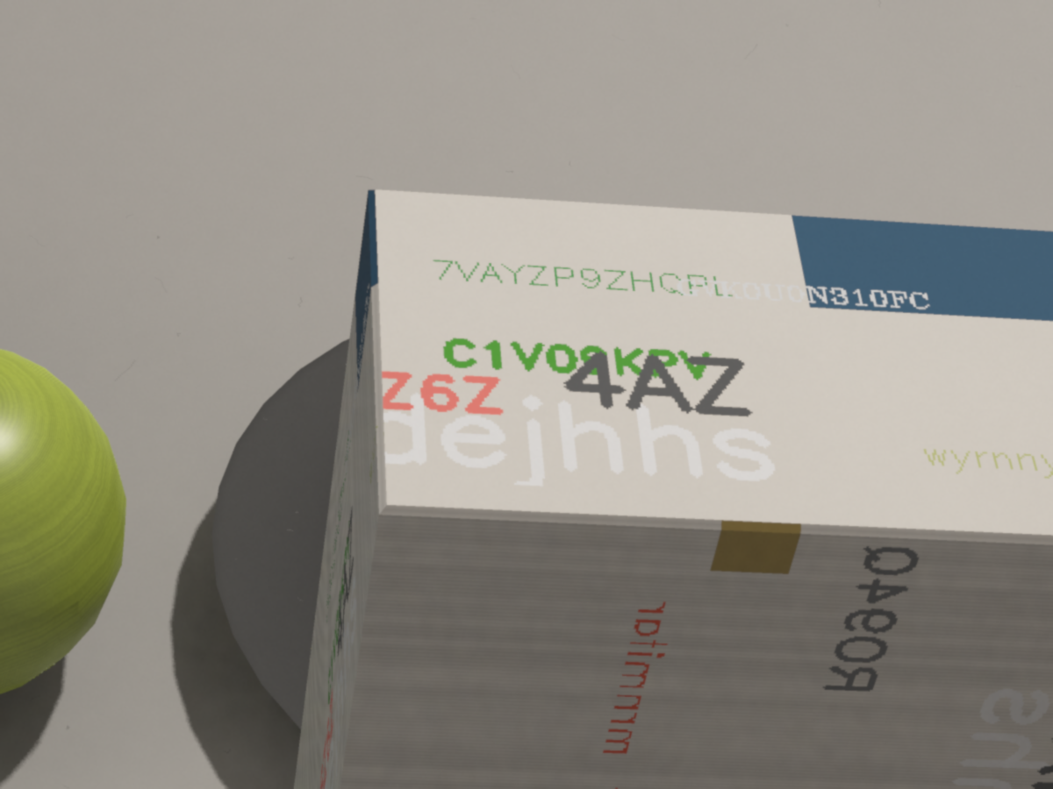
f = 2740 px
Between the spot at pixel (615, 183) and the spot at pixel (415, 299), the one lying at greater depth is the spot at pixel (615, 183).
The spot at pixel (166, 315) lies at roughly 0.72 meters from the camera.
Ranking the spot at pixel (354, 262) and the spot at pixel (58, 550) by depth, the farther comes out as the spot at pixel (354, 262).
